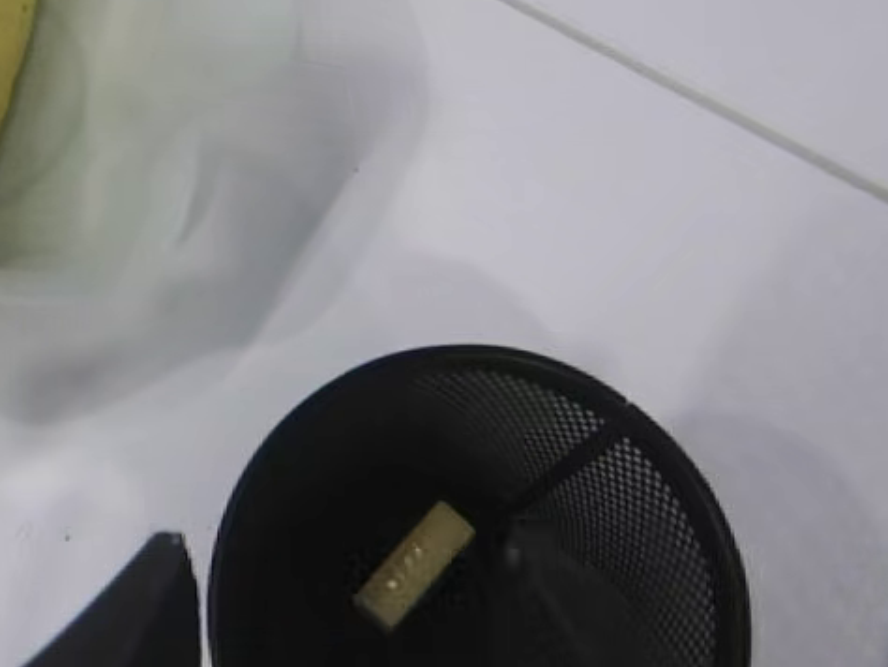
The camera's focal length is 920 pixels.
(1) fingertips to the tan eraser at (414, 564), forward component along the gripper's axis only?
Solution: That'd be 8.2 centimetres.
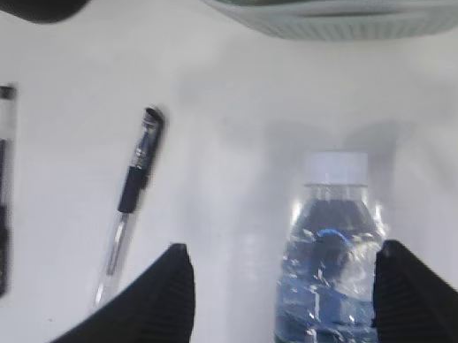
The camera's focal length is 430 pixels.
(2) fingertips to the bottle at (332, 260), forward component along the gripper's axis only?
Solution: That'd be 7.0 centimetres.
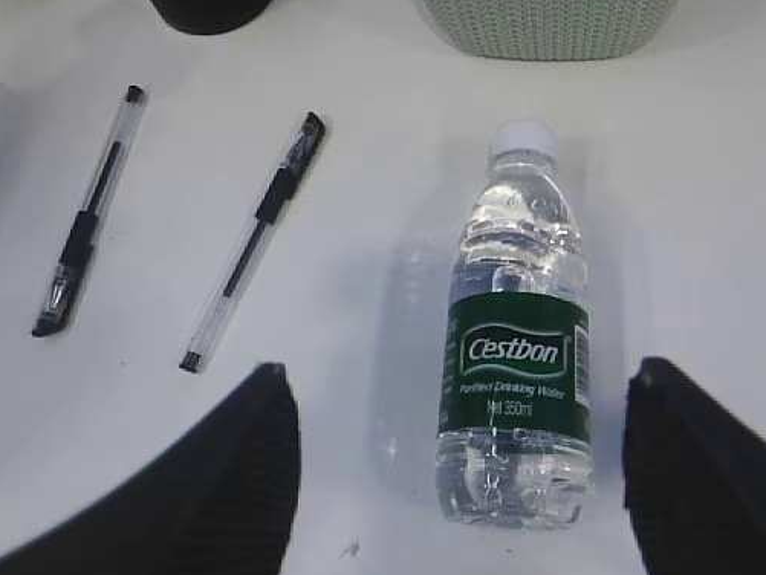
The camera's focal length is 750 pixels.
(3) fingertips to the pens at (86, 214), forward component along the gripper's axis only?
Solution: That'd be 27.1 centimetres.
